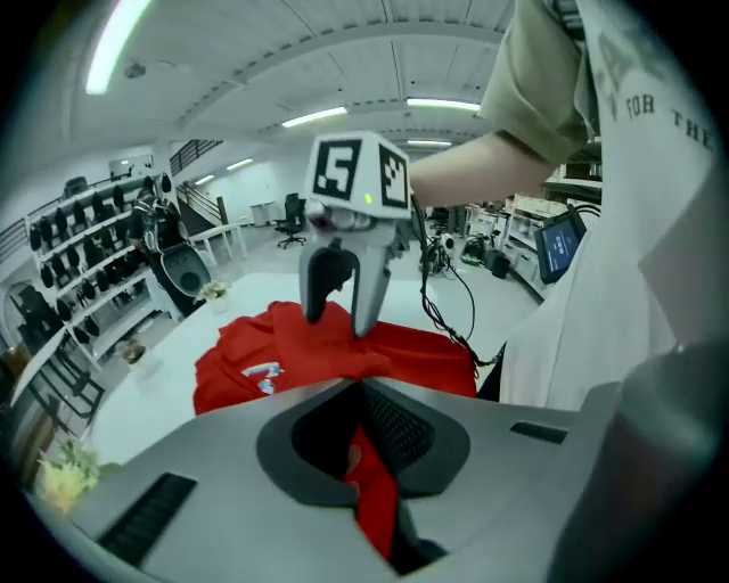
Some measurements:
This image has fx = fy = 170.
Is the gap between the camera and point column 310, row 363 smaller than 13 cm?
No.
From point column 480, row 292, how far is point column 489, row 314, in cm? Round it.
Close to 43 cm.
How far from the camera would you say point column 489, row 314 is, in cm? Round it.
Somewhere near 159 cm.
